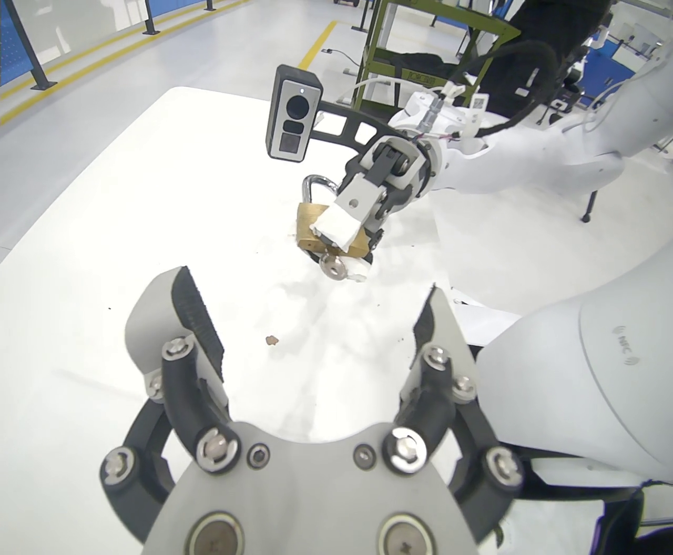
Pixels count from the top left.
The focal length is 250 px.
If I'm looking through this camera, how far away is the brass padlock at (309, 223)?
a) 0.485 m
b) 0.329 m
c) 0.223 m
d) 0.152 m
d
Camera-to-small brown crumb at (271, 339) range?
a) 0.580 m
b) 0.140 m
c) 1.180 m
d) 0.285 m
d
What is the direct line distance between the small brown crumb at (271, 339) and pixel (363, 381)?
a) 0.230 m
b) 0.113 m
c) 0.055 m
b
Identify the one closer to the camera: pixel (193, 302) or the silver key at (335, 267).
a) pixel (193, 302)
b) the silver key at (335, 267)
a
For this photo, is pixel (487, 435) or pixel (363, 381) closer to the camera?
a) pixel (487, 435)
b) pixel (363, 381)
a
